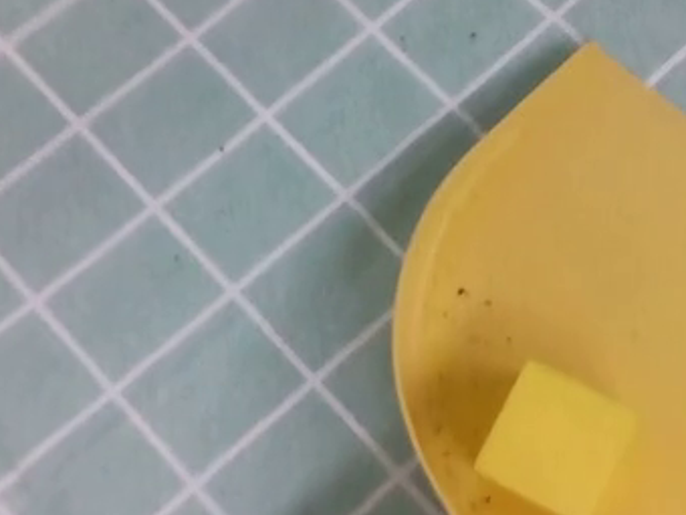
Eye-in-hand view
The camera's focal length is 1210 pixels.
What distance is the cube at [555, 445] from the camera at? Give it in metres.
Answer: 0.361m.
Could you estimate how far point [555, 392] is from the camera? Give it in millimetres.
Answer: 366mm.
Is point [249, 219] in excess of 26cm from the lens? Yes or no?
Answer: Yes.
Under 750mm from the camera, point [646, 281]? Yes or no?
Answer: Yes.
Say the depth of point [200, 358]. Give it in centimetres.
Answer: 40.1cm.
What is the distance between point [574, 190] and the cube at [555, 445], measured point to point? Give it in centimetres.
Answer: 9.1cm.
